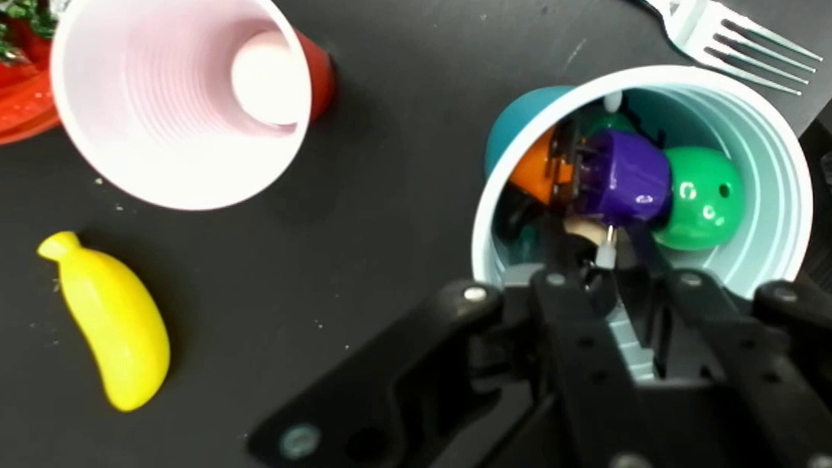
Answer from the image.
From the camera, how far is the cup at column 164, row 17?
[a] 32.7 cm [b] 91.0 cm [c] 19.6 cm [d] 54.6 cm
c
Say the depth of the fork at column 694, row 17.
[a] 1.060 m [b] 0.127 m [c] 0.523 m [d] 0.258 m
d
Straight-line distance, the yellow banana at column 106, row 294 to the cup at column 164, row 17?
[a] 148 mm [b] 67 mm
a
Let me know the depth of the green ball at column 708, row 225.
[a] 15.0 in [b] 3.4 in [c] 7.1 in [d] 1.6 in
c
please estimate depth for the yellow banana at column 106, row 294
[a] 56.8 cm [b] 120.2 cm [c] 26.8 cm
c
